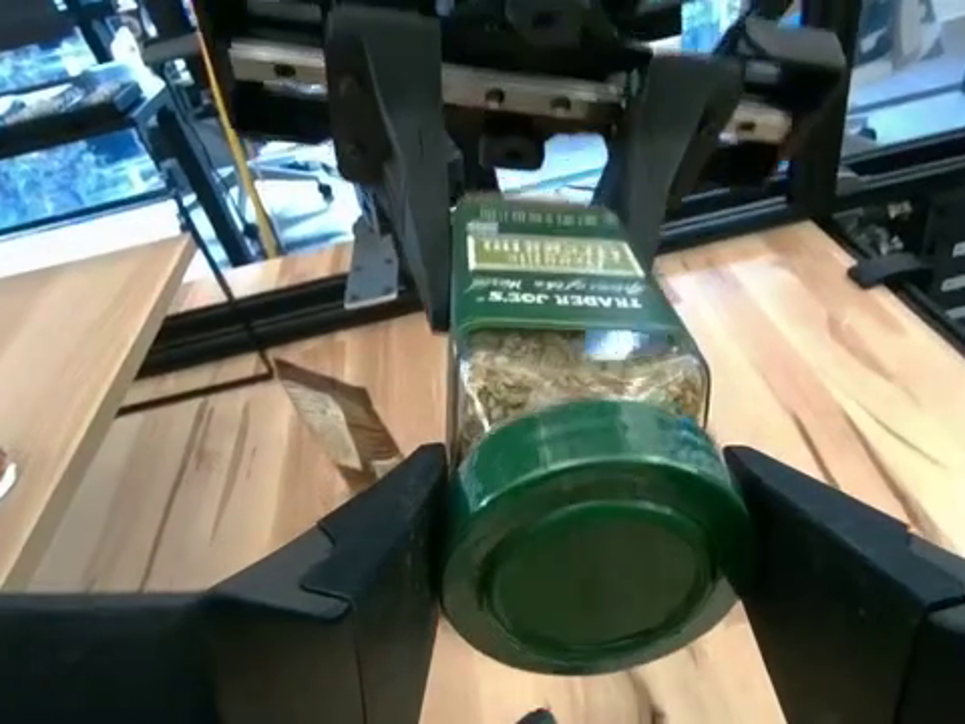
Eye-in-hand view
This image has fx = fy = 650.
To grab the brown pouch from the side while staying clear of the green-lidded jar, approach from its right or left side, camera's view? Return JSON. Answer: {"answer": "left"}
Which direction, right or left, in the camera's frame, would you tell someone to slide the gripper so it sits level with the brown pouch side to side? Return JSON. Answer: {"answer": "left"}
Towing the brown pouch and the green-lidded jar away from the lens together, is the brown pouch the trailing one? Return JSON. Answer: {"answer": "no"}
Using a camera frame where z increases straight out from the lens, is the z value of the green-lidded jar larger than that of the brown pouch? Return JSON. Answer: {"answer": "no"}
